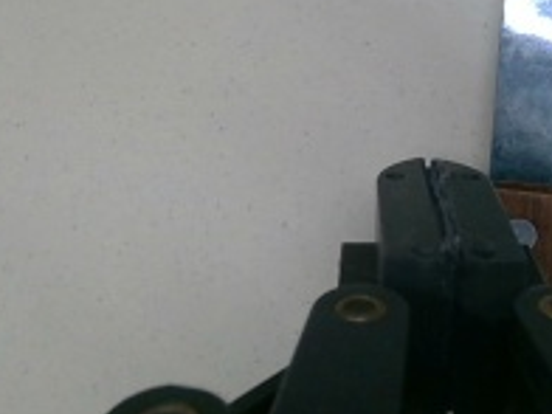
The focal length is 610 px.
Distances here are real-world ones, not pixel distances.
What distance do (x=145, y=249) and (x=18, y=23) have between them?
6.6 centimetres

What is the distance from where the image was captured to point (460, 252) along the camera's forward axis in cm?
7.2

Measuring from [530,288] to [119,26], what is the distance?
111 millimetres

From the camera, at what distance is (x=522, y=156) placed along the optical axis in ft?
0.356

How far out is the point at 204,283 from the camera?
12.9cm

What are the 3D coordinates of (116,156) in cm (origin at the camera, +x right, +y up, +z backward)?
(-3.4, 1.1, -14.0)

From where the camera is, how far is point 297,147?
12.5cm

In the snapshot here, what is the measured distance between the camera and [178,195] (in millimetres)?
133

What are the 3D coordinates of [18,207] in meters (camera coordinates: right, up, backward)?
(-0.056, 0.000, -0.147)

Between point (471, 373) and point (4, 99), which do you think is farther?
point (4, 99)

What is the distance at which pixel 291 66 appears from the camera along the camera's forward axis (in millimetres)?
128

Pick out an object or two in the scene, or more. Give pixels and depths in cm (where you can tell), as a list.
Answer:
- steel blade (542,7): 11.1 cm
- handle (542,223)

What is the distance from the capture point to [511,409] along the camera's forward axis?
72mm

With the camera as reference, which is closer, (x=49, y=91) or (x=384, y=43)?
(x=384, y=43)

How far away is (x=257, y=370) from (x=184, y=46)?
0.232ft

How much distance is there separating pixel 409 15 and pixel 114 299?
85mm

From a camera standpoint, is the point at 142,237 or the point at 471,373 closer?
the point at 471,373

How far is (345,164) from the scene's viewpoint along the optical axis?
121 millimetres
